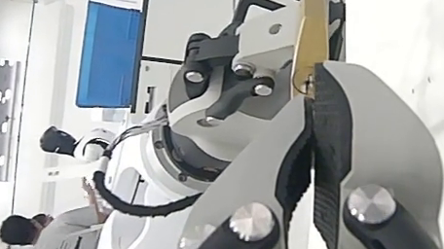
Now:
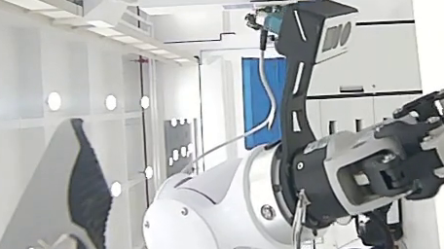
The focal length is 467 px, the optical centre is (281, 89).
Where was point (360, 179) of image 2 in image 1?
moved
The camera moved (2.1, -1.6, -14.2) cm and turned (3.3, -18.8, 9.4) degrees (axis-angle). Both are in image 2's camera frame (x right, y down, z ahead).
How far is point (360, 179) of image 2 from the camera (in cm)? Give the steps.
Same point in image 1: it moved, so can't triangulate
Depth: about 29.5 cm
